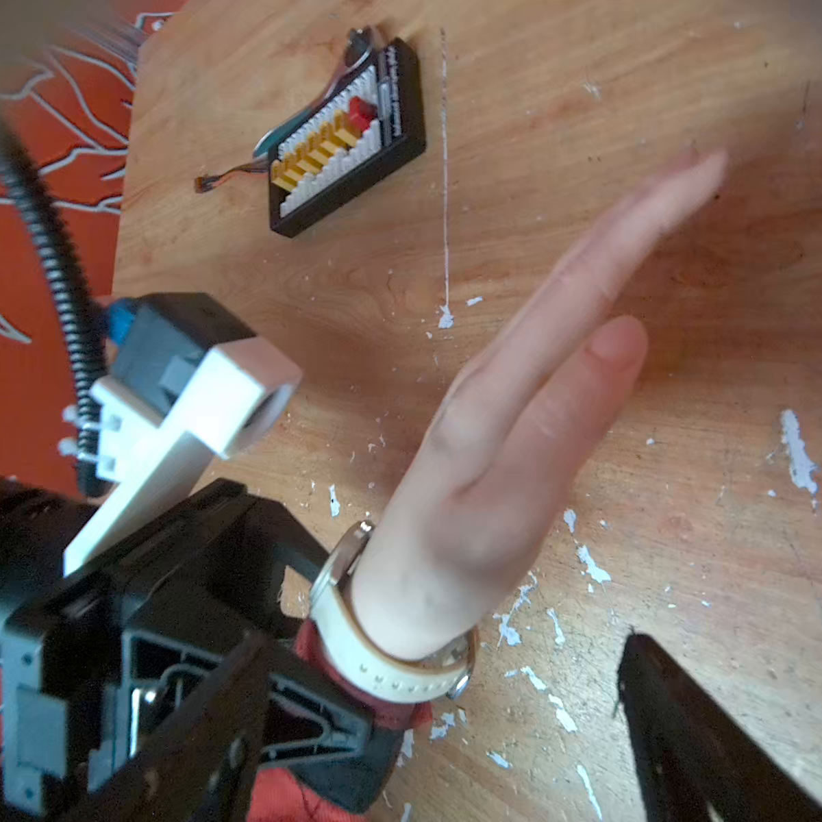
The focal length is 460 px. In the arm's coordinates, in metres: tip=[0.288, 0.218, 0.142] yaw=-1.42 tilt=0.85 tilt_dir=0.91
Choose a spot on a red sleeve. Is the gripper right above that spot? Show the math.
Red sleeve: pixel (310, 648)
Where the gripper would land: (636, 559)
Offset right in the picture ≈ -0.065 m
Offset up in the picture ≈ -0.016 m
Picture right, in the arm's axes = (cos(yaw), sin(yaw)) = (cos(-1.42), sin(-1.42)) = (0.150, -0.989)
Picture up, in the arm's axes = (-sin(yaw), cos(yaw)) = (0.989, 0.150)
Move = offset right × picture right + offset up × picture up = -0.065 × (0.150, -0.989) + (-0.016) × (0.989, 0.150) = (-0.026, 0.062) m
Target = tip + move = (0.288, 0.218) + (-0.026, 0.062) = (0.262, 0.280) m
Distance to move = √((-0.026)² + 0.062²) = 0.067 m
Lined up (within 0.02 m)? 0.067 ≥ 0.02, so no
